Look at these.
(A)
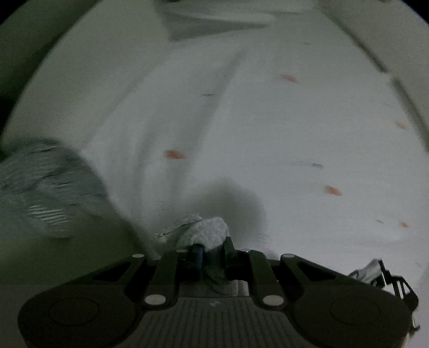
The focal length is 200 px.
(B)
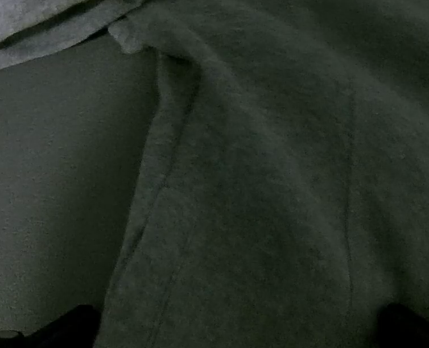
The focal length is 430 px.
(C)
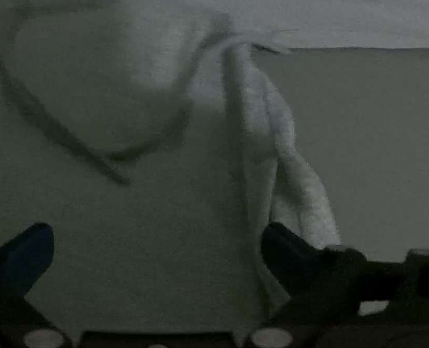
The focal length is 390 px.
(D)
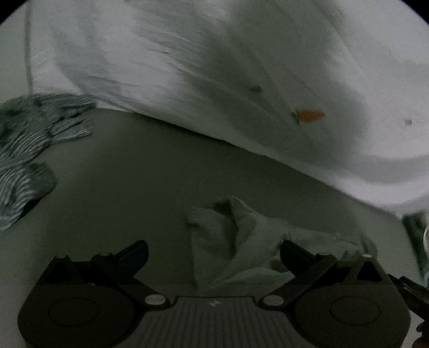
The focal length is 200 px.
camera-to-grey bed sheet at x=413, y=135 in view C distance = 227 mm
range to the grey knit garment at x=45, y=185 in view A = 441 mm
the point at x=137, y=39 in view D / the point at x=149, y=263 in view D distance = 418 mm
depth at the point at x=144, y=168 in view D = 300 mm
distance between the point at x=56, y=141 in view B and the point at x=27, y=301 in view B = 72 mm
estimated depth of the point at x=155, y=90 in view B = 191 mm
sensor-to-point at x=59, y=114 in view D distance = 303 mm
